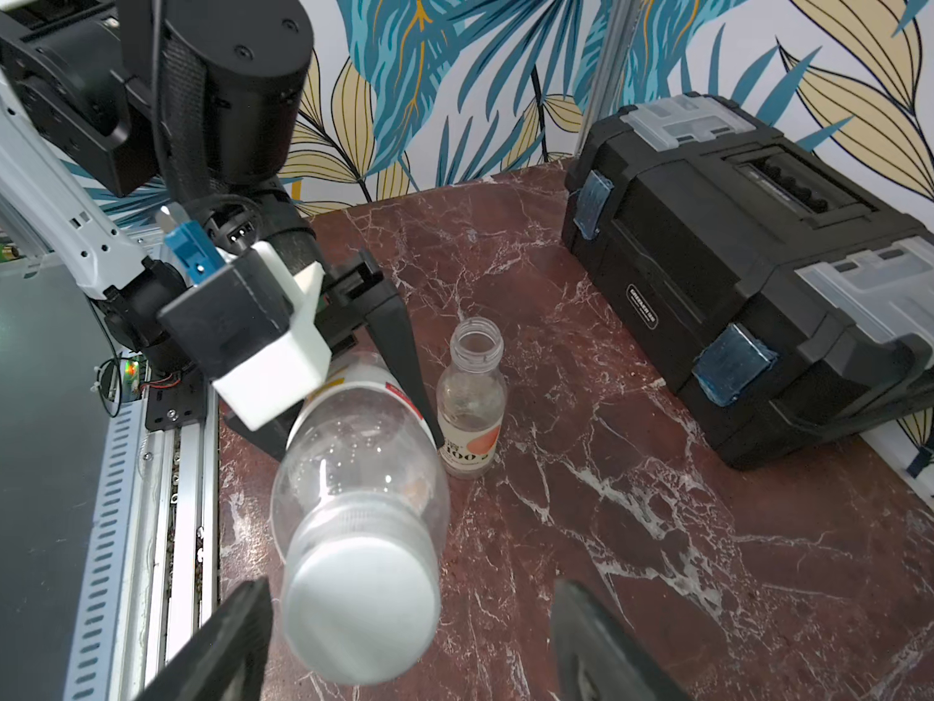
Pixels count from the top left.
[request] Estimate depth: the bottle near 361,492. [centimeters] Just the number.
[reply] 10.9
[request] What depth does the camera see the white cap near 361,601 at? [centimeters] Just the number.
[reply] 9.4
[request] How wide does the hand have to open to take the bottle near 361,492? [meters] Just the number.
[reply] 0.054
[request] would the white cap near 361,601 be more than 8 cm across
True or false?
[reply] false
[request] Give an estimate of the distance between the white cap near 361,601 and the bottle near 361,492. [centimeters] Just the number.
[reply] 2.4
